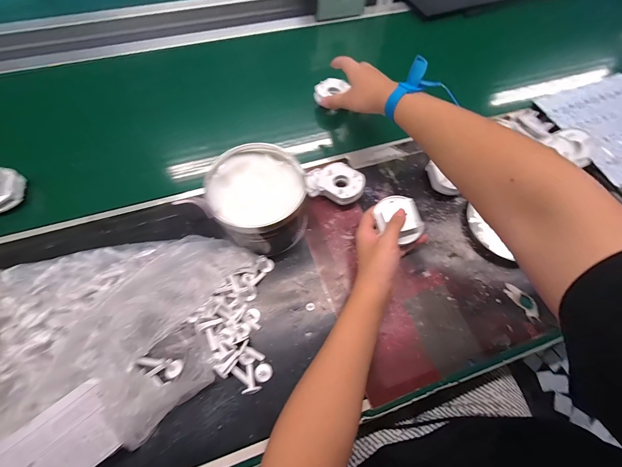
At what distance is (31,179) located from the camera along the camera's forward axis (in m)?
0.562

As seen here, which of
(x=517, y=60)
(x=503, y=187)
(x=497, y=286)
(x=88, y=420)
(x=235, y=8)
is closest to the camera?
(x=503, y=187)

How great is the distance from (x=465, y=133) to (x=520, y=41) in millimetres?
946

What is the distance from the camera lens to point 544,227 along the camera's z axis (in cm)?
23.5

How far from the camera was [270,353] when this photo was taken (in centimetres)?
35.9

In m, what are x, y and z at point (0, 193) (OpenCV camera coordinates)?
(-0.465, -0.060, 0.413)

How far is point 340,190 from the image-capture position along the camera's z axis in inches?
16.71

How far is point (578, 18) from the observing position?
770 millimetres

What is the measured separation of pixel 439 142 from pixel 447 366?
0.936 ft

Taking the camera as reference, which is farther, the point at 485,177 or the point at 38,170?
the point at 38,170

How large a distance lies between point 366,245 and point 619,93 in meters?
0.691

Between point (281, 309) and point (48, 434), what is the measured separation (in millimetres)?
263

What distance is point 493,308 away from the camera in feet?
1.298

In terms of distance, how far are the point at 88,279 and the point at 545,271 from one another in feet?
1.674

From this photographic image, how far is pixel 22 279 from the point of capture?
14.09 inches

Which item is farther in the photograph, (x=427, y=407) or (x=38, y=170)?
(x=38, y=170)

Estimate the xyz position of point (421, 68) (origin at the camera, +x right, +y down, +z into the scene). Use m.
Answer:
(0.145, -0.215, 0.361)

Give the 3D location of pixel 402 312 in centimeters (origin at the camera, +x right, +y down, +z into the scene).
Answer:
(12.9, 11.2, 39.0)

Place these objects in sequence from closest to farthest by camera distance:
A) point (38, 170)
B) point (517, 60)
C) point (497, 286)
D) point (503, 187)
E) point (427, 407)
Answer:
point (503, 187), point (497, 286), point (427, 407), point (38, 170), point (517, 60)

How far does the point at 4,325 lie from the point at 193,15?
2.571 feet

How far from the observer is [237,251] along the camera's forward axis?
37.7 cm

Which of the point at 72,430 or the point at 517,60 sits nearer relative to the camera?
the point at 72,430

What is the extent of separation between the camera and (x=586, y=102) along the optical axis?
0.561 m
